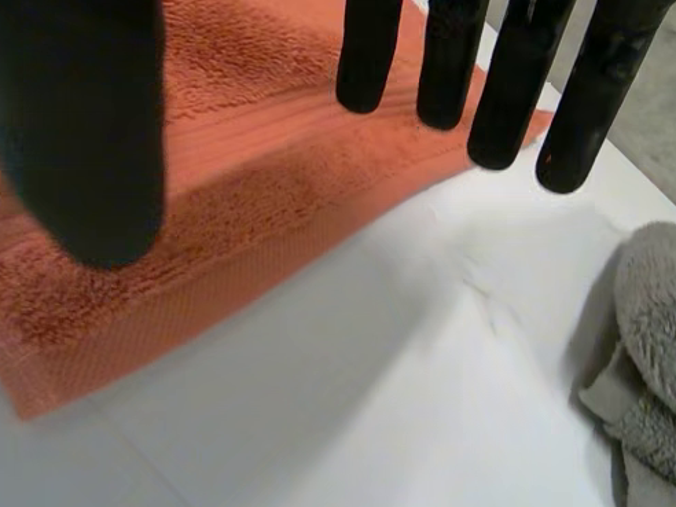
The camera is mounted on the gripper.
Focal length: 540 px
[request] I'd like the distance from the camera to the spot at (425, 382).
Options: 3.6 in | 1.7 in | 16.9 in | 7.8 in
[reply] 7.8 in
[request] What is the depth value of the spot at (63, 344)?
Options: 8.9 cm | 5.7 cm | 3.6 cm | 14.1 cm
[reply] 14.1 cm
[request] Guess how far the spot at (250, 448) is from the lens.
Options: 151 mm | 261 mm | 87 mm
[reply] 151 mm
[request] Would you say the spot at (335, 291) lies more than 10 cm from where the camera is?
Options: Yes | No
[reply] Yes
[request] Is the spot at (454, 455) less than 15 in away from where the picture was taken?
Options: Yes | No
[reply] Yes
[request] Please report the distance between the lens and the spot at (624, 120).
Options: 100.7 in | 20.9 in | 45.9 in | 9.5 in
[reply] 20.9 in
